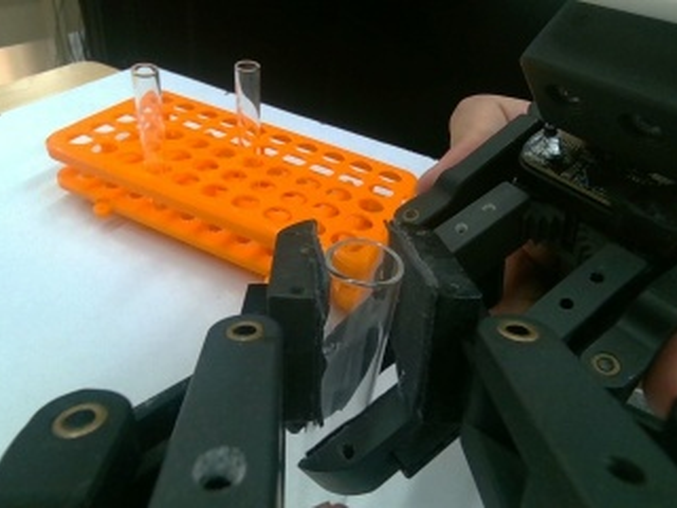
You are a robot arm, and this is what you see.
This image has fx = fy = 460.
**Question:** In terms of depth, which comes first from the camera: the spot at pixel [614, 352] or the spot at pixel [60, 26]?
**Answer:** spot at pixel [614, 352]

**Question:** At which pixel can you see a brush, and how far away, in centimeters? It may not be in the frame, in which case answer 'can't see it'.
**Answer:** can't see it

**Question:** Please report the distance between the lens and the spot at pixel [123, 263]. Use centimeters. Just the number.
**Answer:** 29.0

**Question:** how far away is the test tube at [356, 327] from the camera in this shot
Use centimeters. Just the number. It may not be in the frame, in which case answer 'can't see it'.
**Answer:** 9.1

